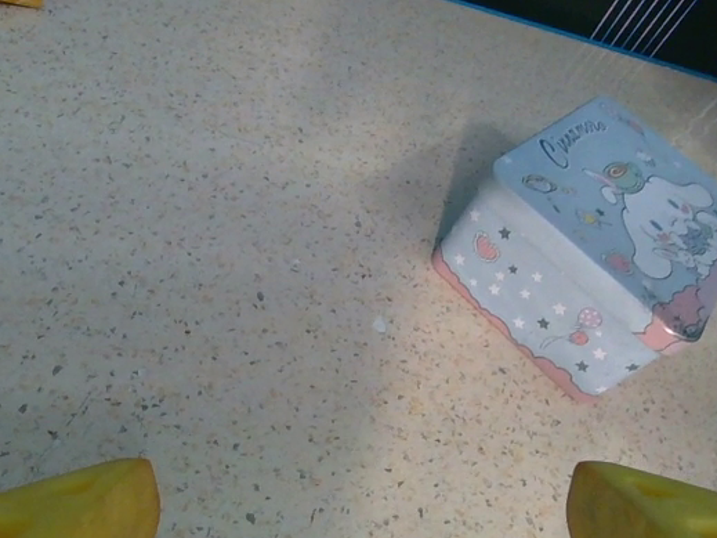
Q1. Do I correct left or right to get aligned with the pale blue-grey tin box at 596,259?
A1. The answer is right.

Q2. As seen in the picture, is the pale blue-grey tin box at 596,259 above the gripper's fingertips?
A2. Yes.

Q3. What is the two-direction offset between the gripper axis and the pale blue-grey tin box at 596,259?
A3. You'd move 4 in to the right and 1 in down.

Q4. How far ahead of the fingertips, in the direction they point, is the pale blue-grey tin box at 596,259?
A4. Close to 7 in.

